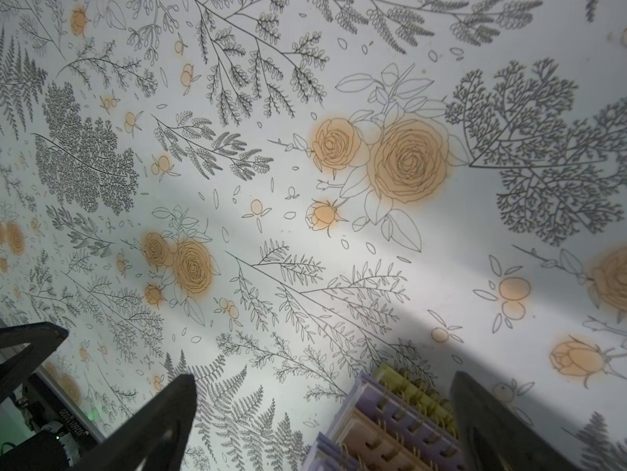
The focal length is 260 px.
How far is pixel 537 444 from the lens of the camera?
0.065m

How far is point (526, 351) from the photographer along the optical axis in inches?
5.00

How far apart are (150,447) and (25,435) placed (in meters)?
0.445

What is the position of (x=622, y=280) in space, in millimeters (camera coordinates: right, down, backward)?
(132, 18, -110)

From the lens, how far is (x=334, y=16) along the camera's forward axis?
0.143 m

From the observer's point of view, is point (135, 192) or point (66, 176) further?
point (66, 176)

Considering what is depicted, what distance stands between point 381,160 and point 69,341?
0.379 metres

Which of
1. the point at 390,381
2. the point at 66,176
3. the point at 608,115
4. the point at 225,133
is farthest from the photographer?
the point at 66,176

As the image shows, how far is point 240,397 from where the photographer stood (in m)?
0.207

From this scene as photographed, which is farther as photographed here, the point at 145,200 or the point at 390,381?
the point at 145,200

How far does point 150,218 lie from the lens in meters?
0.220

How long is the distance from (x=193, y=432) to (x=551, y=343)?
273 millimetres

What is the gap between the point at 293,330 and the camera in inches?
7.06

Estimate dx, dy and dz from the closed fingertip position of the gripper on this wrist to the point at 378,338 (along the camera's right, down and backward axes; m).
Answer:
(0.037, 0.006, -0.061)

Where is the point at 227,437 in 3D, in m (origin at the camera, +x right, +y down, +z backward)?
(-0.072, 0.157, -0.219)

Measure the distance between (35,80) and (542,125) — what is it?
40.5cm

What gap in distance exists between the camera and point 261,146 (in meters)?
0.170

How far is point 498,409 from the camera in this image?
7.7 centimetres

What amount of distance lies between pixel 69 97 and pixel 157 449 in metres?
0.294

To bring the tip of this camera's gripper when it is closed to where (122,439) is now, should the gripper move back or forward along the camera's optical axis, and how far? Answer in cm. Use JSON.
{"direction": "back", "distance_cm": 2.8}

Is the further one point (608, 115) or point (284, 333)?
point (284, 333)

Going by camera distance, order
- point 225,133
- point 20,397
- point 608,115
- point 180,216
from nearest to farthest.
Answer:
point 608,115
point 225,133
point 180,216
point 20,397

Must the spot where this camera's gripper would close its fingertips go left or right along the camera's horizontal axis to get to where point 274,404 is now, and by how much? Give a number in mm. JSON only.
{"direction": "left", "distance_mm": 31}

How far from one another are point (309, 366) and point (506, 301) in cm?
12.2

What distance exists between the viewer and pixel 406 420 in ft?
0.421

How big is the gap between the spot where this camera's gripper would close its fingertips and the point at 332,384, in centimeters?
8.8

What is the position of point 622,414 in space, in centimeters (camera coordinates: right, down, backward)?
(14.0, 7.6, -11.5)
